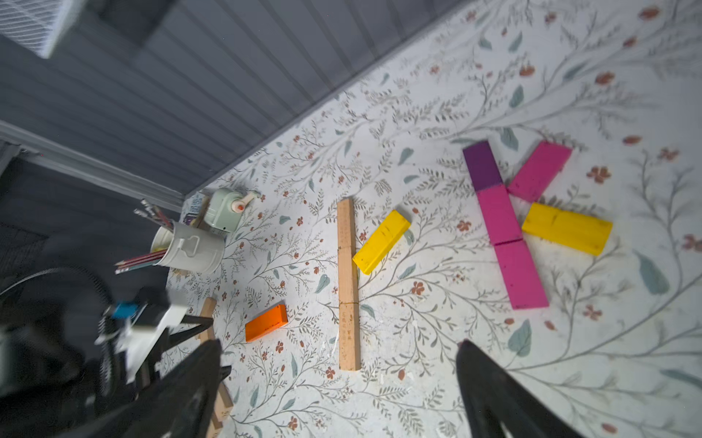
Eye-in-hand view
Query: Someone directly behind the camera, looking where it looks, wants to face the yellow block at (x=581, y=231). Should they turn right or left? Format: JSON
Result: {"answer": "right"}
Query: If someone named the wrong side of the orange block at (x=274, y=318) for the yellow block at (x=581, y=231) from the camera's view, which side would a correction say: right or left? Format: JSON
Result: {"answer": "right"}
Query: Sweeping your eyes across this photo in one direction, from which side, left or right, should you start so that the slanted pink block at (x=493, y=198) is seen before the orange block at (x=274, y=318)? Format: JSON
Result: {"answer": "right"}
Query: If a photographer sorted just the yellow block at (x=581, y=231) and the orange block at (x=274, y=318) into near and far layers, would the orange block at (x=274, y=318) go in the foreground or the background? Format: JSON
Result: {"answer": "the background"}
Query: If the orange block at (x=274, y=318) is ranked as less distant from the camera than the yellow block at (x=581, y=231), is that ranking correct or wrong? Format: JSON
Result: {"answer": "wrong"}
Query: A graduated filter darkens the photo progressively toward its top edge. Which of the orange block at (x=274, y=318) or the yellow block at (x=581, y=231) gets darkened more? Format: JSON
Result: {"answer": "the yellow block"}
